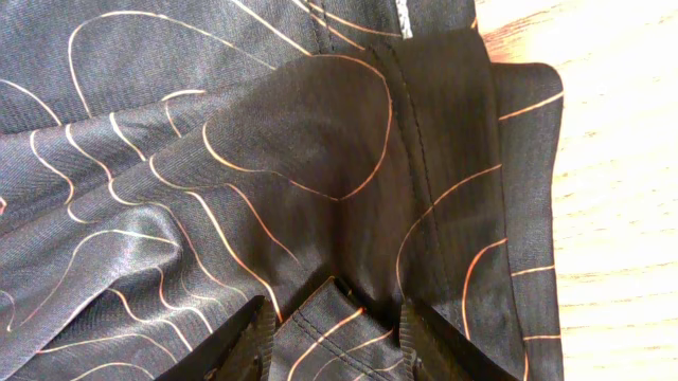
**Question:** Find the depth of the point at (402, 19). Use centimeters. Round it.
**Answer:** 8 cm

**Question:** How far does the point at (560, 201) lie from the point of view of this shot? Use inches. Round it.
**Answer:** 4 in

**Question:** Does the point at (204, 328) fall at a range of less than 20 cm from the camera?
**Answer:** yes

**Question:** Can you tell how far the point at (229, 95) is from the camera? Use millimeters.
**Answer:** 91 mm

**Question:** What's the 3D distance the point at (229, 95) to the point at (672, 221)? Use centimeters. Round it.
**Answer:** 12 cm

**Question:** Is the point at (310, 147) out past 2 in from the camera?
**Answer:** yes

